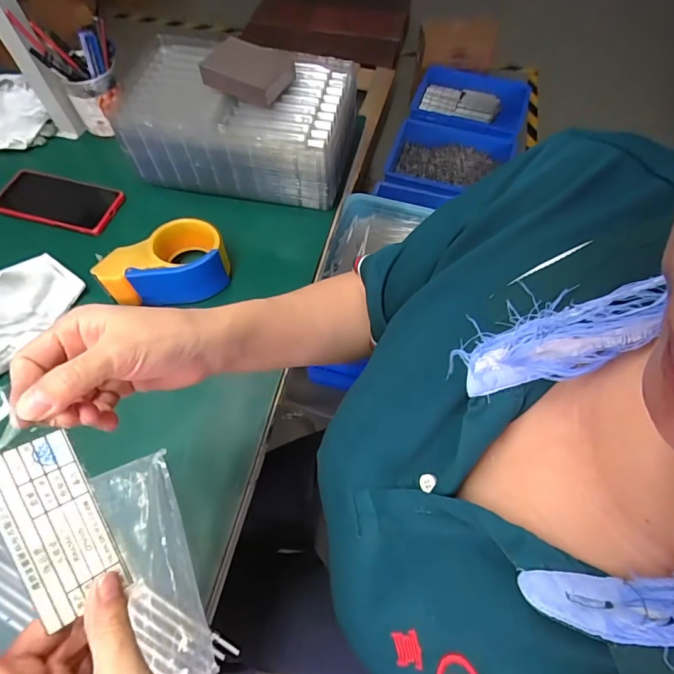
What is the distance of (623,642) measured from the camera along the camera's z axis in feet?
0.464

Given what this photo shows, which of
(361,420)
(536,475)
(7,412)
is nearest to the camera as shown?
(536,475)

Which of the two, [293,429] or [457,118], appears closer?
[293,429]

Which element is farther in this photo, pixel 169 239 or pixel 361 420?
pixel 169 239

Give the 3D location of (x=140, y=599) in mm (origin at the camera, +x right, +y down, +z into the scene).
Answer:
(-167, 223, 362)

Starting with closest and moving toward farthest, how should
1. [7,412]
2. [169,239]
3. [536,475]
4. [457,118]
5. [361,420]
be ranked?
[536,475]
[7,412]
[361,420]
[169,239]
[457,118]

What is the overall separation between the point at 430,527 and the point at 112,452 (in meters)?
0.419

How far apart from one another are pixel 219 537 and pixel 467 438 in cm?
42.6

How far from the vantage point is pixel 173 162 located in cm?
55.4

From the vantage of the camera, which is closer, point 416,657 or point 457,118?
point 416,657

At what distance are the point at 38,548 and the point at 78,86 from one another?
1.974 ft

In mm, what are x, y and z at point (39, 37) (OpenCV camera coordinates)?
(-374, -376, 535)

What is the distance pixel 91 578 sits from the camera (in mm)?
229

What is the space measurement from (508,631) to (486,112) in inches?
66.23

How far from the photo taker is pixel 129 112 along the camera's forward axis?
0.518 m

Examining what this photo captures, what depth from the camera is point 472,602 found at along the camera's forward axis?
0.208 meters

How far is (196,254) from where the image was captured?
0.545m

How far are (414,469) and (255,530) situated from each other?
35.6cm

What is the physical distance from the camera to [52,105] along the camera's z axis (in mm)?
608

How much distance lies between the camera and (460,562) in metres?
0.215

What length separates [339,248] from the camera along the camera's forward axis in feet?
3.138

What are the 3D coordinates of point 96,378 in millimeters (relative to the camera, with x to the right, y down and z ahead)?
(-133, 23, 235)

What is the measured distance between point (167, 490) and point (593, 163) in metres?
0.400
